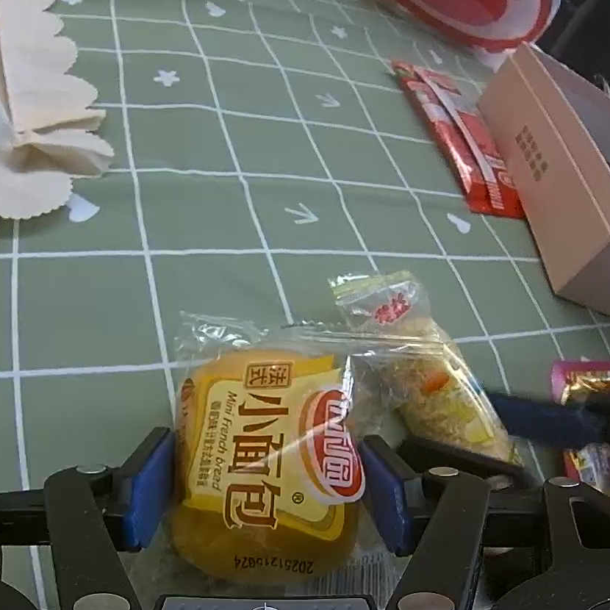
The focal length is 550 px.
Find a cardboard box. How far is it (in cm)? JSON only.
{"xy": [556, 129], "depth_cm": 29.5}
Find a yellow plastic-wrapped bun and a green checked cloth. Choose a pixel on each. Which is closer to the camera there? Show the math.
Yellow plastic-wrapped bun: at (267, 471), depth ≈ 11.9 cm
Green checked cloth: at (275, 162), depth ≈ 26.1 cm
Compare the depths: 11.9 < 26.1
Answer: yellow plastic-wrapped bun
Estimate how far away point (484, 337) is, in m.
0.242
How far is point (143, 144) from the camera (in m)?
0.240
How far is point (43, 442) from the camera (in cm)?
15.3
